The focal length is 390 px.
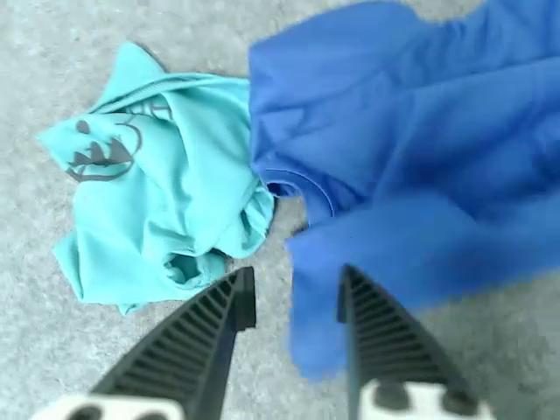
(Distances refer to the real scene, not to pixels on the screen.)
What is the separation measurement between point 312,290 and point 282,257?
0.050 m

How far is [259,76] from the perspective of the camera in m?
0.267

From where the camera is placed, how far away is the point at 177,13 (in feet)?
1.096

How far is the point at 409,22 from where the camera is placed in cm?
26.3

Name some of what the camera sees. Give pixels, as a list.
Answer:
- blue shirt (412, 175)

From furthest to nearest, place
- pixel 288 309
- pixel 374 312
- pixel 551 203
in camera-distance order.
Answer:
pixel 288 309
pixel 551 203
pixel 374 312

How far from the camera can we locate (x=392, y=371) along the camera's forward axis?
8.4 centimetres

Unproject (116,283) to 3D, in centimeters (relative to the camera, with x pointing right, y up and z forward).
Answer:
(-11.2, -5.0, 27.5)

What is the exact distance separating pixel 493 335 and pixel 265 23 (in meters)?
0.272

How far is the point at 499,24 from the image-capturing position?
0.259 metres

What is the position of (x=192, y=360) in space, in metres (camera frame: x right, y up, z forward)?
(-0.019, -0.034, 0.089)

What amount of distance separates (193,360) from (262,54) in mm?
223

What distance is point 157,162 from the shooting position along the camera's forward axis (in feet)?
0.856

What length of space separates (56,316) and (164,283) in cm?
11.3

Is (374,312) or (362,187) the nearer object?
(374,312)

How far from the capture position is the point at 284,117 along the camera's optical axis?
0.875 feet

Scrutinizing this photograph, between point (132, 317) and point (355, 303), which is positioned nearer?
point (355, 303)

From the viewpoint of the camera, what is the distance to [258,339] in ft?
0.899
